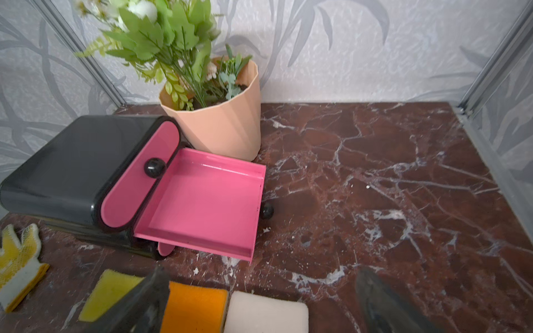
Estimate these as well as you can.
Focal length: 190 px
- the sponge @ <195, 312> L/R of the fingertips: left
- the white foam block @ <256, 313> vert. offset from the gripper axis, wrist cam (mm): 200 down
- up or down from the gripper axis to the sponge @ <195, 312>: down
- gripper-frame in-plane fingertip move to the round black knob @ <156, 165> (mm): 157 to the left, then 34 down
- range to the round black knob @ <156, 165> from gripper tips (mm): 247
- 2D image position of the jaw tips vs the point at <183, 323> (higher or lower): higher
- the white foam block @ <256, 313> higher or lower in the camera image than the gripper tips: lower
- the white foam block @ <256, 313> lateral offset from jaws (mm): 7 to the left
